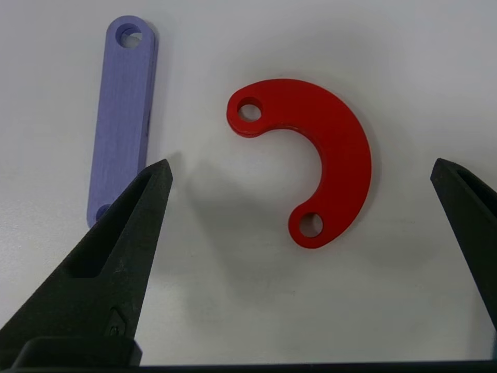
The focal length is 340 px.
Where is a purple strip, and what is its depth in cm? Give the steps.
Position in the image: (122, 114)
Edge pixels: (96, 120), (149, 125)
Span in pixels = sqrt((149 - 96)^2 + (125 - 120)^2) = 53 px
Real span ≈ 2.0 cm
Depth = focal length * real span / span in pixels = 340 * 2.0 / 53 = 12.8 cm
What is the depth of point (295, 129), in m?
0.135
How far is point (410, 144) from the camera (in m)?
0.138
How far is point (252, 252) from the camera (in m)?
0.134
